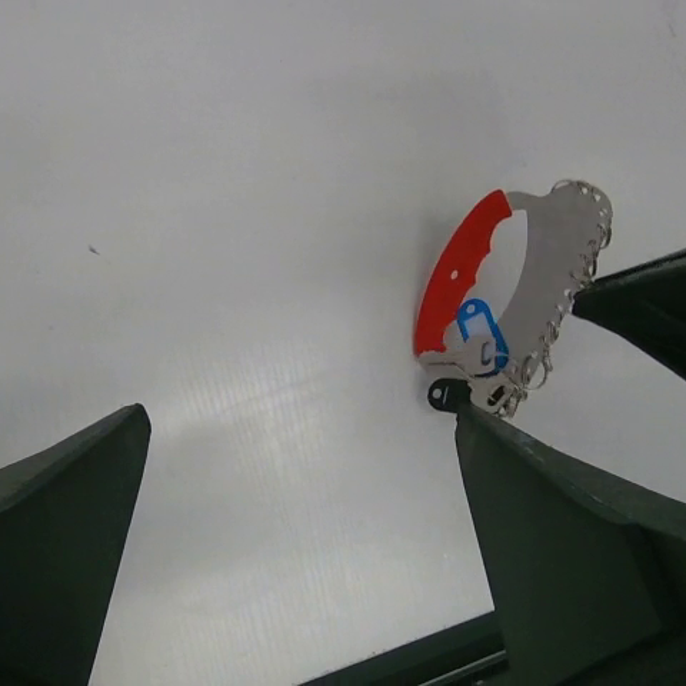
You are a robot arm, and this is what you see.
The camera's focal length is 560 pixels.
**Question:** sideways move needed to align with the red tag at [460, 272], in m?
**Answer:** 0.101 m right

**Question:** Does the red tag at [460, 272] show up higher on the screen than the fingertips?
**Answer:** yes

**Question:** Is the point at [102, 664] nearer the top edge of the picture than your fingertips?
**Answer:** no

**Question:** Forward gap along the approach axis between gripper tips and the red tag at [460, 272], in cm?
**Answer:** 18.8 cm

